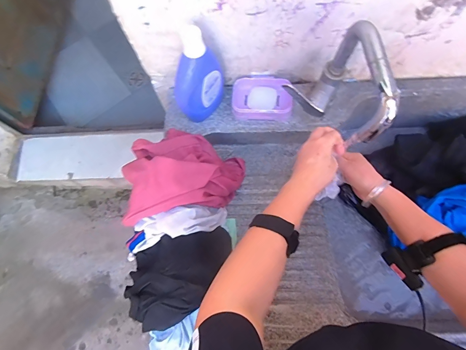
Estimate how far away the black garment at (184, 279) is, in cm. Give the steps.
Edge pixels: (129, 311), (230, 238)
Real size ~ 21.6 cm
Size in pixels = sqrt((230 - 129)**2 + (311 - 238)**2) = 125 px
Focal length ~ 300 px
Distance from the camera = focal length * real size / size in pixels = 300 * 21.6 / 125 = 51.8 cm
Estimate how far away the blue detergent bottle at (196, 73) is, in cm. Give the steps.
Edge pixels: (195, 25), (195, 122)
Real size ~ 18.1 cm
Size in pixels = 122 - 25 = 97 px
Distance from the camera = focal length * real size / size in pixels = 300 * 18.1 / 97 = 56.0 cm
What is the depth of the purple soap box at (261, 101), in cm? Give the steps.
Edge pixels: (231, 99), (293, 99)
Real size ~ 13.1 cm
Size in pixels = 293 - 231 = 62 px
Distance from the camera = focal length * real size / size in pixels = 300 * 13.1 / 62 = 63.4 cm
